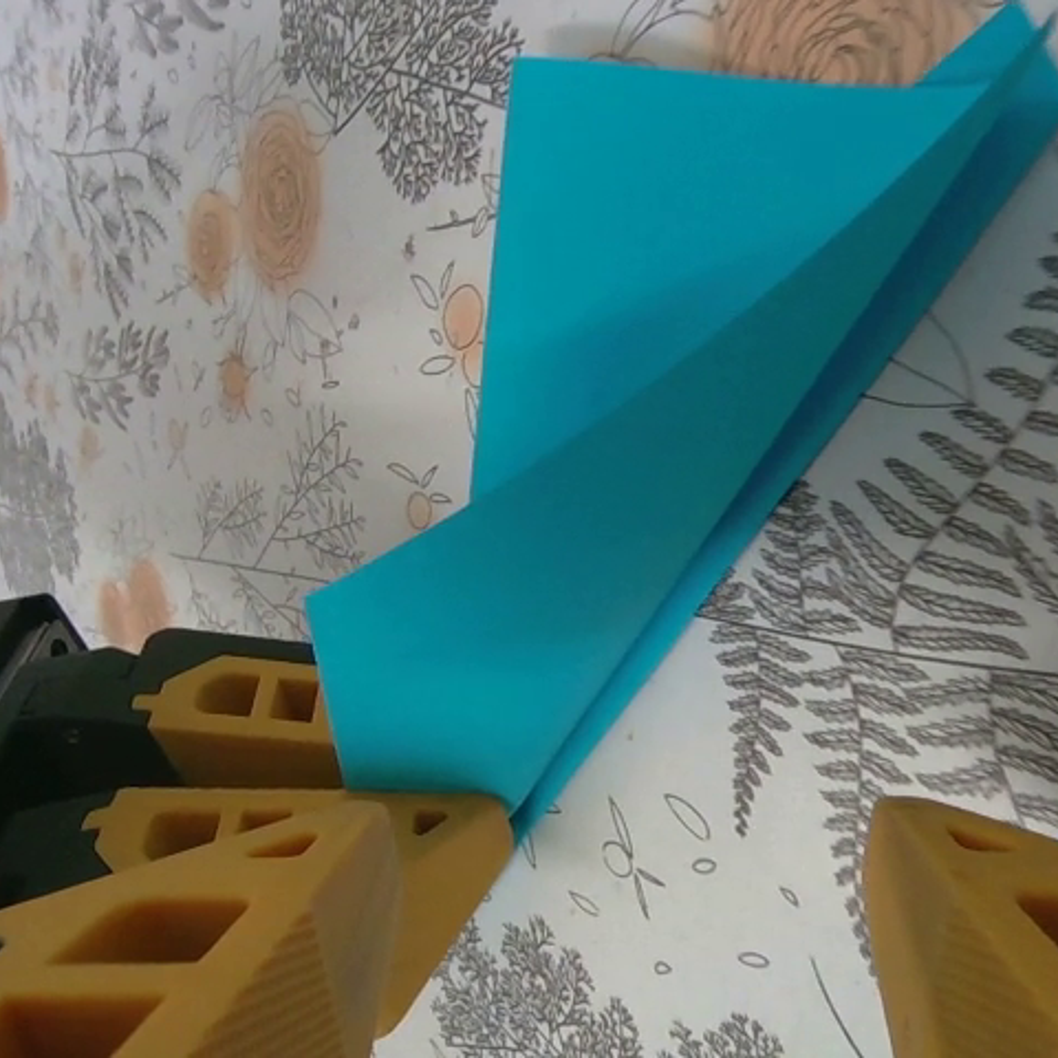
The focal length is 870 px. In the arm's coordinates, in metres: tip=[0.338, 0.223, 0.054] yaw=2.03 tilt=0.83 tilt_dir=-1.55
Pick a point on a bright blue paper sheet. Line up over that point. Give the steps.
Bright blue paper sheet: pixel (724, 166)
Going straight down, the gripper lands at: (825, 745)
Error right in the image ≈ -0.014 m
Error up in the image ≈ 0.078 m
Image right, in the arm's axes = (cos(yaw), sin(yaw)) = (cos(2.03), sin(2.03)) = (-0.443, 0.896)
Image up, in the arm's axes = (-sin(yaw), cos(yaw)) = (-0.896, -0.443)
Move = error right × image right + error up × image up = -0.014 × (-0.443, 0.896) + 0.078 × (-0.896, -0.443) = (-0.064, -0.047) m
Target = tip + move = (0.338, 0.223) + (-0.064, -0.047) = (0.274, 0.176) m
Distance to move = √((-0.064)² + (-0.047)²) = 0.079 m
Lined up to begin with (within 0.02 m)? 0.079 ≥ 0.02, so no
